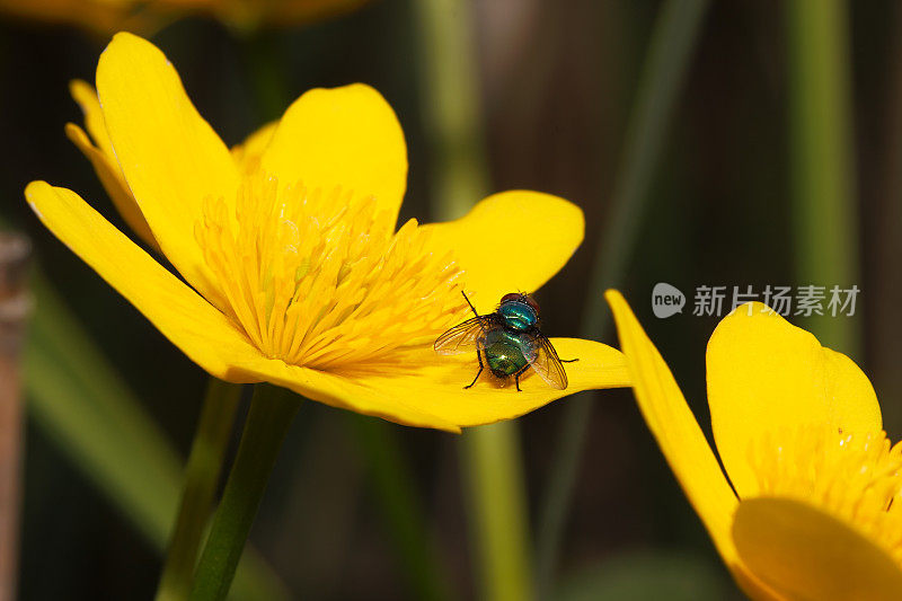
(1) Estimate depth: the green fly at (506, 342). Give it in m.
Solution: around 0.122 meters
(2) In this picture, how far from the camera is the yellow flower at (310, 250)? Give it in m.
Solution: around 0.118 meters
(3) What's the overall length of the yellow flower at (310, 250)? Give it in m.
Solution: around 0.043 meters
